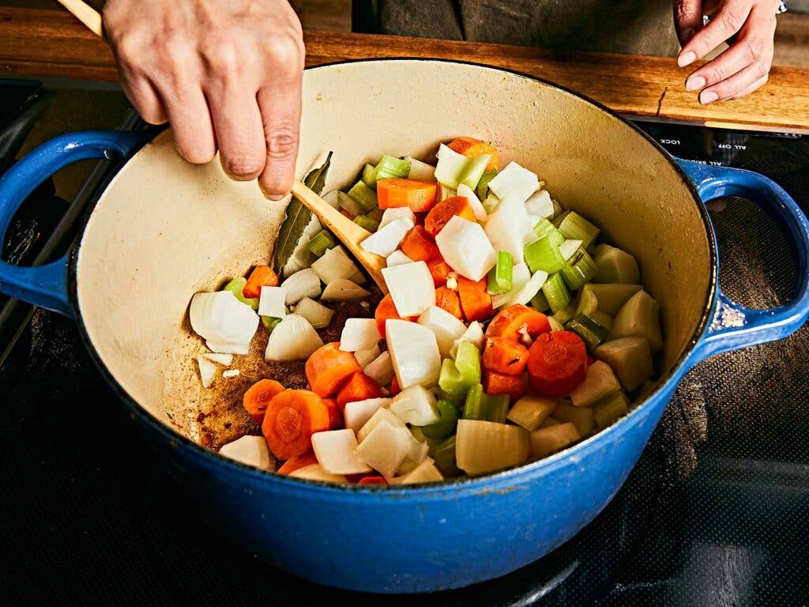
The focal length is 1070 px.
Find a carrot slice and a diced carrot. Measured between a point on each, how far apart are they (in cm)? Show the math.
Carrot slice: pixel (517, 322), depth ≈ 44.0 cm
Diced carrot: pixel (294, 423), depth ≈ 42.8 cm
Offset across the image ≈ 9.9 cm
Depth offset = 44.0 − 42.8 = 1.2 cm
Straight-line distance = √(offset across the image² + depth offset²) = √(9.9² + 1.2²) = 10.0 cm
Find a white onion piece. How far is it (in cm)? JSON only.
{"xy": [490, 446], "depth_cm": 40.1}
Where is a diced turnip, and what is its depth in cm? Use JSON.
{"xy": [412, 352], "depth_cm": 43.7}
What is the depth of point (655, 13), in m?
0.592
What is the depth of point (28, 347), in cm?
47.0
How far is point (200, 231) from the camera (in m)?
0.482
